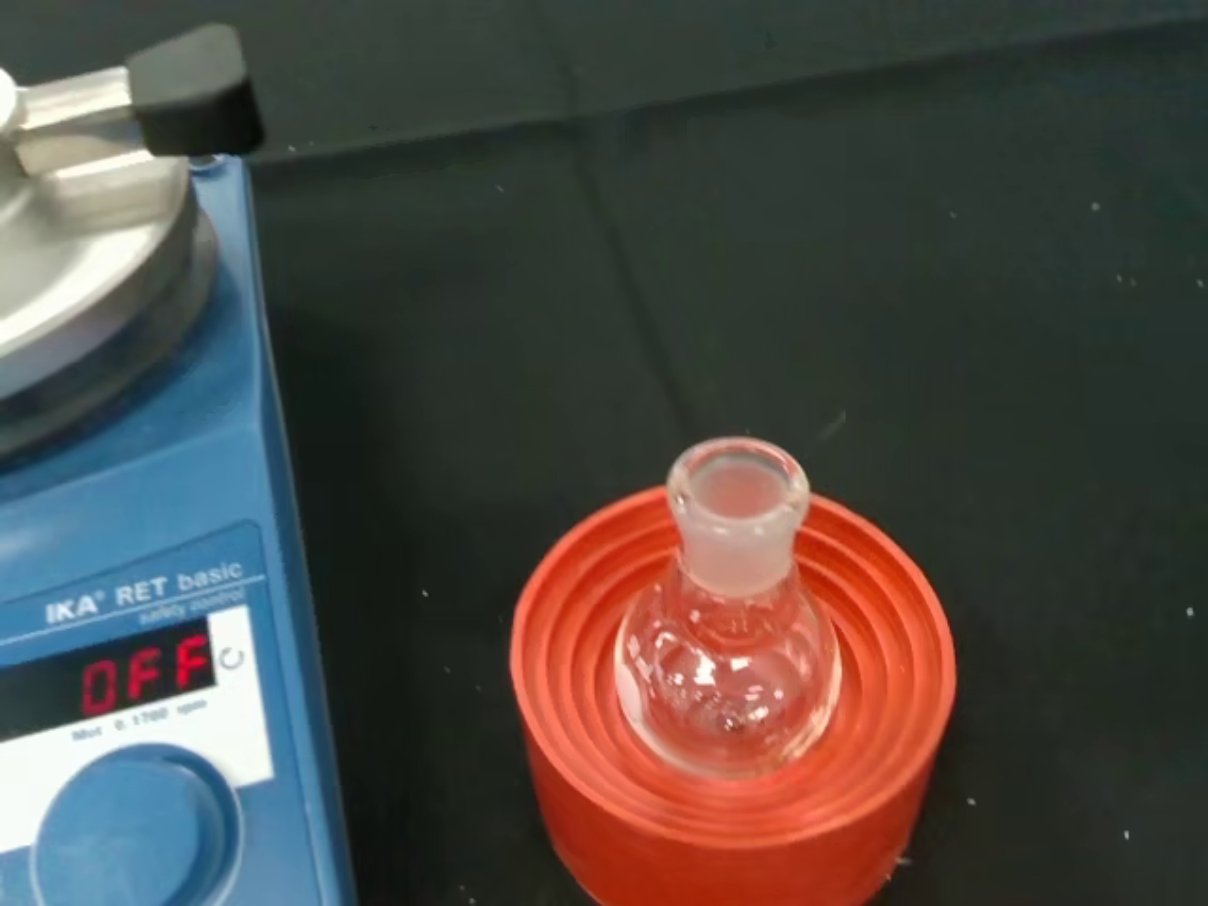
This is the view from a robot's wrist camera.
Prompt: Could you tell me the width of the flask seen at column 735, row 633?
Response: The span of the flask seen at column 735, row 633 from edge to edge is 0.040 m.

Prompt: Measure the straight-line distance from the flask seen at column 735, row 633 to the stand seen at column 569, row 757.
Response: Going straight from the flask seen at column 735, row 633 to the stand seen at column 569, row 757 covers 0.042 m.

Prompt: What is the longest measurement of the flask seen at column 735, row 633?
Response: The length of the flask seen at column 735, row 633 is about 0.071 m.

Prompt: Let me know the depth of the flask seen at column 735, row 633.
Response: From the lens, the flask seen at column 735, row 633 is about 0.230 m away.

